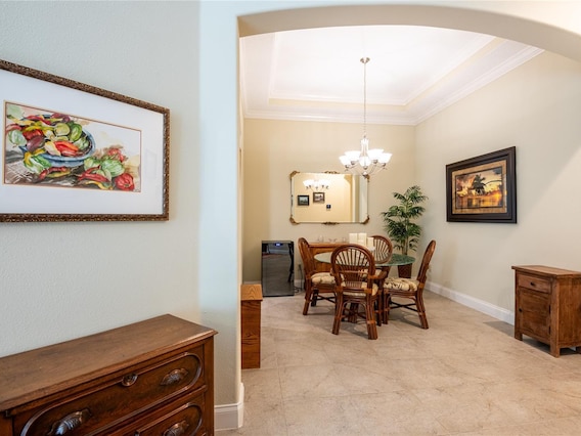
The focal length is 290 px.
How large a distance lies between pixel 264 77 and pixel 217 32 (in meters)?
2.41

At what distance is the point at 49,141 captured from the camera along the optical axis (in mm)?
1213

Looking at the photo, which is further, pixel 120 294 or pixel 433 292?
pixel 433 292

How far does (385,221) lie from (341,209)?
0.89 metres

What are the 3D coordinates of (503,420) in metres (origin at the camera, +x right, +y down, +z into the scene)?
(1.34, 1.27, 1.82)

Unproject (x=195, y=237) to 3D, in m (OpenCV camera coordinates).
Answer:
(-0.55, 0.12, 1.73)

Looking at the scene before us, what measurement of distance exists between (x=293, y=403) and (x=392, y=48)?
390 centimetres

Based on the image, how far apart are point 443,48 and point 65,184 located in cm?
415

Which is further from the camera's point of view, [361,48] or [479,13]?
[361,48]

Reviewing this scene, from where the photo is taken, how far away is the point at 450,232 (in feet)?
15.0

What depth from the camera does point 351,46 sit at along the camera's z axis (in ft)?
11.6

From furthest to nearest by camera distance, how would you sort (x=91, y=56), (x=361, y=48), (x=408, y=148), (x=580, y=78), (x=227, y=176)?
1. (x=408, y=148)
2. (x=361, y=48)
3. (x=580, y=78)
4. (x=227, y=176)
5. (x=91, y=56)

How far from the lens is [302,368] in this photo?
2482 mm

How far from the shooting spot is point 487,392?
2.12 meters

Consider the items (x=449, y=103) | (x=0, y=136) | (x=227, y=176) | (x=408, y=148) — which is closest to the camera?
(x=0, y=136)

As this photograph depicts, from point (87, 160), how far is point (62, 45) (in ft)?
1.60

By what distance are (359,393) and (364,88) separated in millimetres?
4309

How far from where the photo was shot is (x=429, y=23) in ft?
6.55

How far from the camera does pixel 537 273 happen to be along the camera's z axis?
2.78m

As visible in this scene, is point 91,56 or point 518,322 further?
point 518,322

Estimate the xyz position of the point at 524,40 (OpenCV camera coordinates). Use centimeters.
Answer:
(173, -131, 216)

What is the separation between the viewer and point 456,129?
4.45 metres

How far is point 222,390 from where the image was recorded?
1.78 meters
